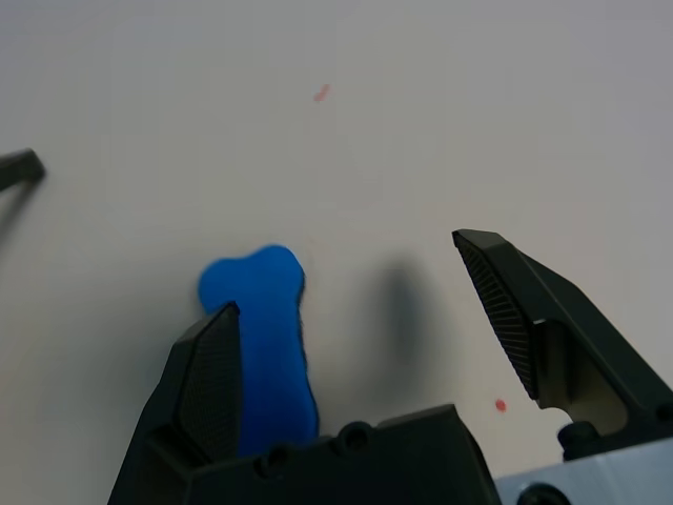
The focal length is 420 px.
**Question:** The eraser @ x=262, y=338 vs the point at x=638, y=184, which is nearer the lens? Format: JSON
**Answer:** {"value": "eraser @ x=262, y=338"}

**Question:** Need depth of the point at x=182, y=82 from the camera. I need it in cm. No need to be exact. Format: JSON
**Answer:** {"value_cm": 19}

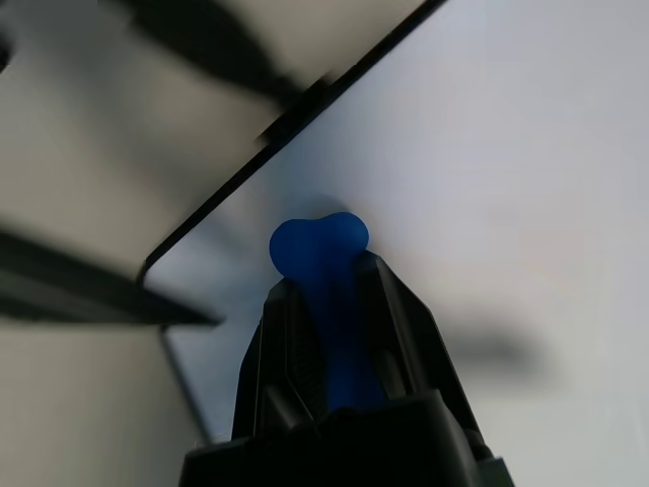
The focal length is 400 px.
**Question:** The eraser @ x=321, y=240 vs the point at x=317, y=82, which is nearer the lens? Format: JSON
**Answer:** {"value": "eraser @ x=321, y=240"}

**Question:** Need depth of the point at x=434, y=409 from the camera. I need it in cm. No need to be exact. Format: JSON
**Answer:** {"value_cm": 6}

